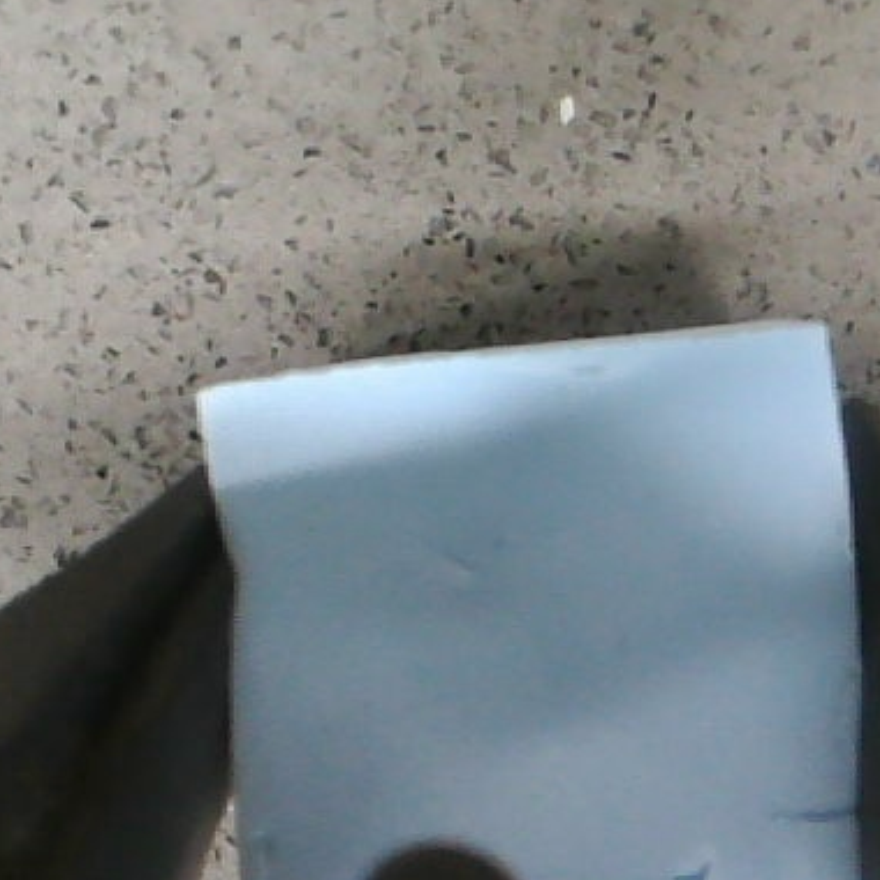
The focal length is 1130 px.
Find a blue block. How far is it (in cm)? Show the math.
Pixel: (533, 607)
Edge pixels: (235, 668), (858, 609)
Size in pixels = sqrt((858 - 235)**2 + (668 - 609)**2) = 626 px
Physical size ~ 5.6 cm
Distance from the camera = focal length * physical size / size in pixels = 1130 * 5.6 / 626 = 10.1 cm
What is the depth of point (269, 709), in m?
0.10
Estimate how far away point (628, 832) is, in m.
0.10
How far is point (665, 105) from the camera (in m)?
0.16
